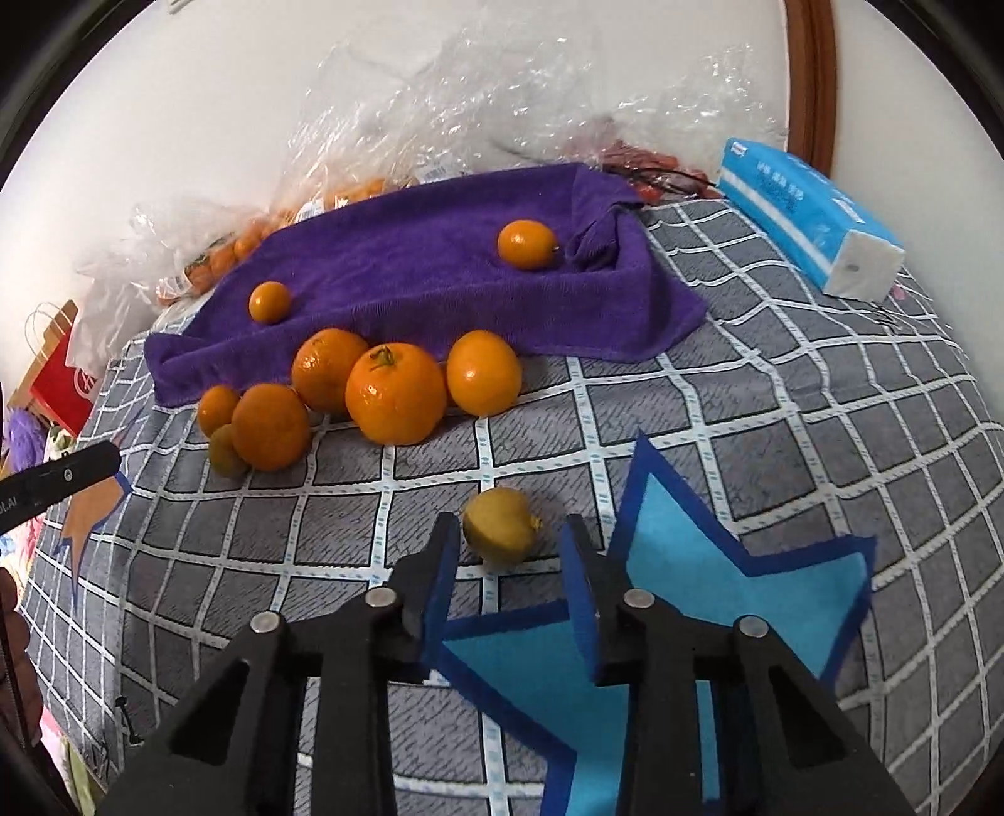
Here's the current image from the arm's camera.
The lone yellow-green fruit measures 23 mm across.
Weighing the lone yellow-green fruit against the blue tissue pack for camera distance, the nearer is the lone yellow-green fruit.
